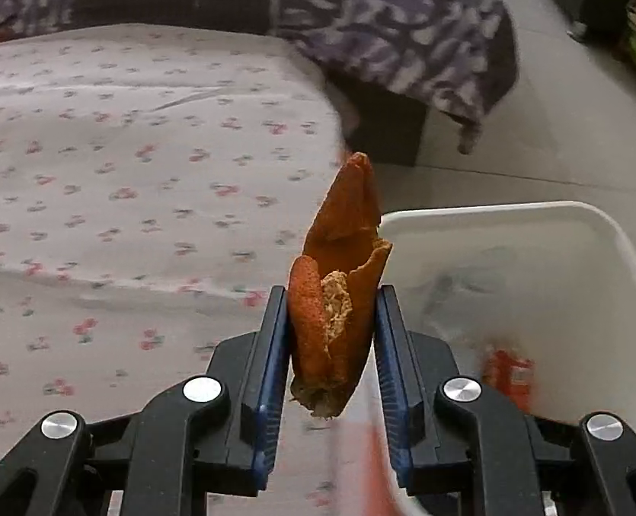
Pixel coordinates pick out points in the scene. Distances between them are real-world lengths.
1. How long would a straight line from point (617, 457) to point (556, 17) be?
1463 millimetres.
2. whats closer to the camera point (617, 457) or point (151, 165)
Point (617, 457).
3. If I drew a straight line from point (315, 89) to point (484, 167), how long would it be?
426 millimetres.
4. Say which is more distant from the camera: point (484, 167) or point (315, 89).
Point (484, 167).
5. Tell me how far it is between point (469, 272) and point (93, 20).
536 millimetres.
